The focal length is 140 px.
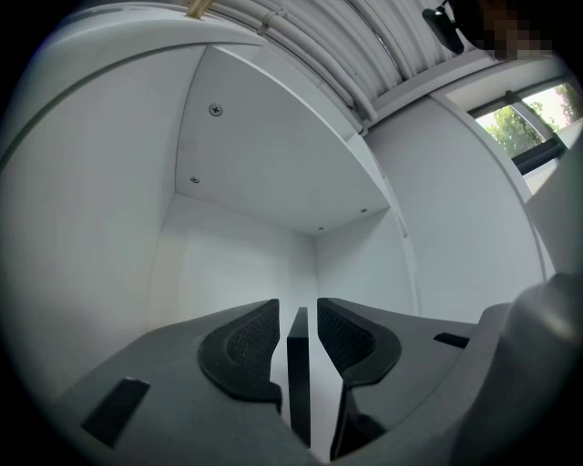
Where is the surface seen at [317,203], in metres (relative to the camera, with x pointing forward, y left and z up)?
(0.270, -0.045, 0.057)

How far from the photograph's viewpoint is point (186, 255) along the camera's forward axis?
7.83 inches

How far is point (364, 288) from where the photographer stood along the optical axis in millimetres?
283

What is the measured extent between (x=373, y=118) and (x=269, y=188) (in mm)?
1156

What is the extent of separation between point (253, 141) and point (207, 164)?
81 mm

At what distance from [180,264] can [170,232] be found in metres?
0.058

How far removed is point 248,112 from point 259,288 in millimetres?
292

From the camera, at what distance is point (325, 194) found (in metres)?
0.244

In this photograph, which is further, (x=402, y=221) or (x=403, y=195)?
(x=403, y=195)

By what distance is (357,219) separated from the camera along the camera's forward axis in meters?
0.338

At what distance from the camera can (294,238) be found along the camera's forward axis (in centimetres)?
38.0

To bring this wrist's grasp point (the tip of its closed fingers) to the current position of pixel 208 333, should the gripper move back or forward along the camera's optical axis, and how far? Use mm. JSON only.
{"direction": "back", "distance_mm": 62}

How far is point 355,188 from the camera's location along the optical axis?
0.228 m

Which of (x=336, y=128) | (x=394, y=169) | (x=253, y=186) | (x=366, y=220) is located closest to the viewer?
(x=253, y=186)

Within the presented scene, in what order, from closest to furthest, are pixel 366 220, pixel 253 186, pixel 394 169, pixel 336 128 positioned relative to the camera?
pixel 253 186 < pixel 366 220 < pixel 336 128 < pixel 394 169

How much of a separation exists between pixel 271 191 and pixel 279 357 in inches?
13.78

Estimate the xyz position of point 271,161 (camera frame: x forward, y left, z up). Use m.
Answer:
(0.174, 0.032, 0.096)

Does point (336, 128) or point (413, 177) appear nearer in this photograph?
point (336, 128)

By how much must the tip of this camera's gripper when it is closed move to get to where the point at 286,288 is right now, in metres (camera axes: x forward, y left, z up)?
(0.206, 0.029, -0.081)

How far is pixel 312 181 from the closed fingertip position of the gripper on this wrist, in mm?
171

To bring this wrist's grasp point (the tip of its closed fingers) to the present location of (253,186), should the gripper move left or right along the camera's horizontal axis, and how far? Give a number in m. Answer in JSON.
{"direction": "left", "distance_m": 0.077}

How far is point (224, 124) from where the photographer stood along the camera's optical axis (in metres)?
0.118

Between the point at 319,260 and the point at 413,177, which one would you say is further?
the point at 413,177

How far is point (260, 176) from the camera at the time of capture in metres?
0.198

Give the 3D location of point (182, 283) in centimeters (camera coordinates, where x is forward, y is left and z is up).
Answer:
(18.2, 18.5, -8.5)

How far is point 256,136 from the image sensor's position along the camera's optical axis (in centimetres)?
13.8

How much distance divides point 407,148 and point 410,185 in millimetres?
320
